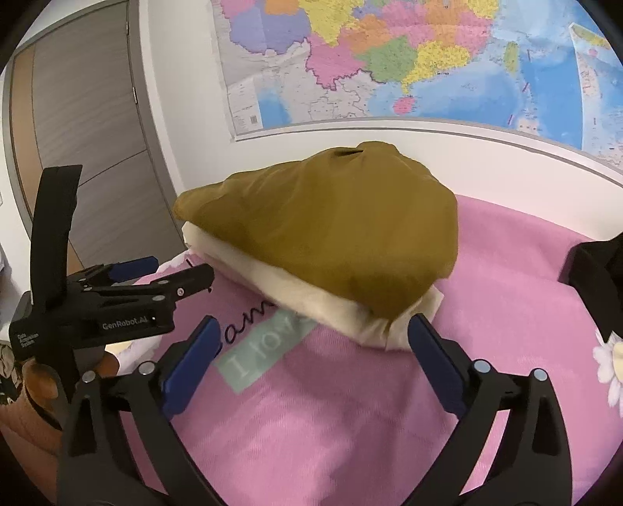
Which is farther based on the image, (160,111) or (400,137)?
(160,111)

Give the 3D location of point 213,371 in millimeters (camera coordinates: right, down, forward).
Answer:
(-93, 111, 193)

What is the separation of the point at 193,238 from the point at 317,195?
233 mm

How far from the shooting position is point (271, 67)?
1.286 ft

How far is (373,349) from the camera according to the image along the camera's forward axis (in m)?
0.187

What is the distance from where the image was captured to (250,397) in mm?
168

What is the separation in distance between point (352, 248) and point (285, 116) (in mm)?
407

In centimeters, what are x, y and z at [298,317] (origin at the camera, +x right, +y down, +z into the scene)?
(-1.3, 6.4, 23.3)

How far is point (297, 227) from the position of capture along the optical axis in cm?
19.6

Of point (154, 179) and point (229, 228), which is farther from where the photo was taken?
point (154, 179)

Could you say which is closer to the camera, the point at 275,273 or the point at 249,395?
the point at 249,395

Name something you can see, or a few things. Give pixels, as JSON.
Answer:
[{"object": "black garment", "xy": [592, 272]}]

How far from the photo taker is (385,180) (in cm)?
23.4

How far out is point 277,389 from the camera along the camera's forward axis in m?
0.172

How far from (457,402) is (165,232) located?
4.871ft

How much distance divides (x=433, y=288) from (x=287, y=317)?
148mm

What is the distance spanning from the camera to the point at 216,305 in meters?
0.269

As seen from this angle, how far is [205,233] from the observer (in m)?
0.291
